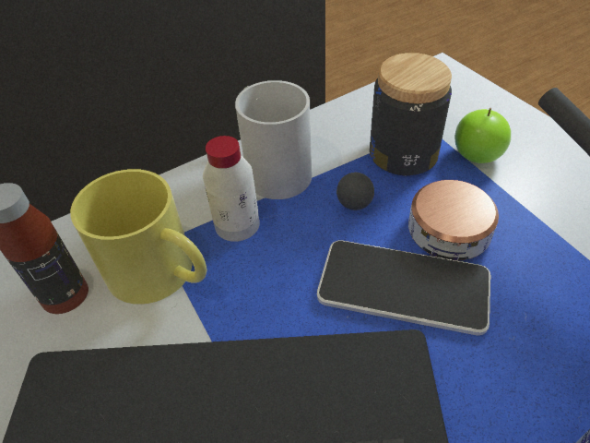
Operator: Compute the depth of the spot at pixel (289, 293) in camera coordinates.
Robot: 19.2 inches
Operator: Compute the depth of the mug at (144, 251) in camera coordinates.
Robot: 17.3 inches
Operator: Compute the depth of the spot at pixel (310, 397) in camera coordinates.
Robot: 16.0 inches
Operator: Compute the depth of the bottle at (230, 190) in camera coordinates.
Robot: 18.9 inches
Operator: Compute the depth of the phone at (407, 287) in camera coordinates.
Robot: 18.7 inches
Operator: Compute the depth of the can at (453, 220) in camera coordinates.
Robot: 19.4 inches
